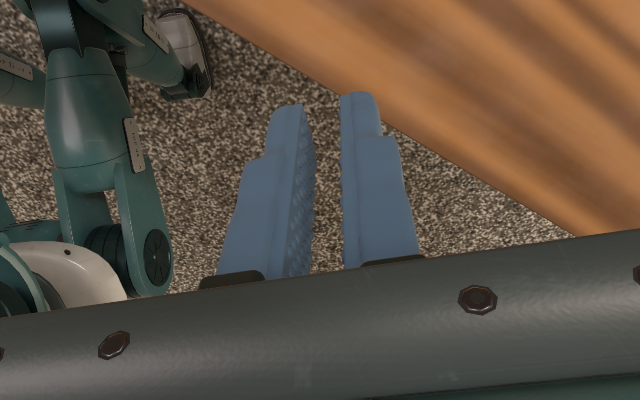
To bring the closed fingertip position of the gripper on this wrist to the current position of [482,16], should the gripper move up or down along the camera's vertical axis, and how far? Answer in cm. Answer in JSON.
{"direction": "up", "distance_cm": 7.8}

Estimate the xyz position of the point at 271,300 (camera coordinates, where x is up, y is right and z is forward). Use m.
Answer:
(-0.014, -0.007, 0.066)

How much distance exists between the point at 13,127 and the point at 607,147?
4.417 ft

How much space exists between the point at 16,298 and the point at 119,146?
34.1cm

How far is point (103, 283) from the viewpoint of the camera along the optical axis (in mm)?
618

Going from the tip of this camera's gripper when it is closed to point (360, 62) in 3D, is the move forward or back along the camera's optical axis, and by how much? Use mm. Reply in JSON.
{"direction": "forward", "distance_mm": 127}

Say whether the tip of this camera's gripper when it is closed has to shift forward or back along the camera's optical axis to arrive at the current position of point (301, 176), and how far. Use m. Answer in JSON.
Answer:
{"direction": "back", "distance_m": 0.030}

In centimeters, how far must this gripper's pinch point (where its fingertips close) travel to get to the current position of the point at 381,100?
15.2

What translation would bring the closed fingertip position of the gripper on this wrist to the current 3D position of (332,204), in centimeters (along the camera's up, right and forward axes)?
(-3.7, 3.4, 119.7)

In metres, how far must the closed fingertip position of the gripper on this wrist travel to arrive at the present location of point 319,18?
0.137

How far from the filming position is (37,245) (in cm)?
60.5

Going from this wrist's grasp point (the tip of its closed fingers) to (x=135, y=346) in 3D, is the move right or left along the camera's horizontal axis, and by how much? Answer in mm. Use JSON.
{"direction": "left", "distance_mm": 28}

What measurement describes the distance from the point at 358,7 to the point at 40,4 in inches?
20.73

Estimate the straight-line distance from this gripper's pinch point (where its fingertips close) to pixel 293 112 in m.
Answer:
0.014

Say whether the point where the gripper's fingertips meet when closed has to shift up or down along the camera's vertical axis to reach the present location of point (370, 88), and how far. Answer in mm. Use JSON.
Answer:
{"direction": "up", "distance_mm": 45}

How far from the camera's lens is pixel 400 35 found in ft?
0.878

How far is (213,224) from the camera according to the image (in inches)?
55.36

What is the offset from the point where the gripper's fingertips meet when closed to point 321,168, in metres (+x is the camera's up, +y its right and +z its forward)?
(0.062, 0.002, 1.120)

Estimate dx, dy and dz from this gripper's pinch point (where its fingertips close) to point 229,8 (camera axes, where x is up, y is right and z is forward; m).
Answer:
(0.083, -0.053, 0.110)

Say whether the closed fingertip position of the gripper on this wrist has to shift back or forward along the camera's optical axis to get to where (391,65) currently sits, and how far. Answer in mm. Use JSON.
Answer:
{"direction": "forward", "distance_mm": 128}
